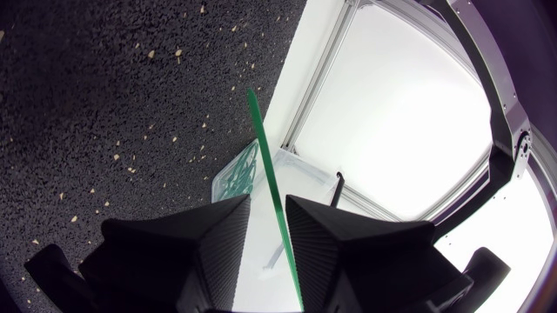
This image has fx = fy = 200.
Query: If you measured straight from the surface at (342, 131) to the surface at (366, 102) with a ruler, what would you get?
1: 15.2 centimeters
2: 30.7 centimeters
Result: 1
Query: Tell me the distance from the viewpoint to the surface at (342, 131).
1: 71.3 centimeters
2: 38.5 centimeters
Result: 1
Query: How far does the camera sit from the surface at (371, 83)?
1: 111.5 centimeters
2: 57.1 centimeters
Result: 2
Query: Could you check which is nearer to the camera, the surface at (343, 60) or the surface at (294, 51)?
1: the surface at (343, 60)
2: the surface at (294, 51)
Result: 2
Query: Quick one: depth of the surface at (366, 102)?
1: 40.3 centimeters
2: 61.1 centimeters
3: 17.5 centimeters
4: 26.6 centimeters
Result: 2
Query: Check whether the distance from the camera to the surface at (299, 100) is below 50 centimeters.
1: Yes
2: No
Result: 2
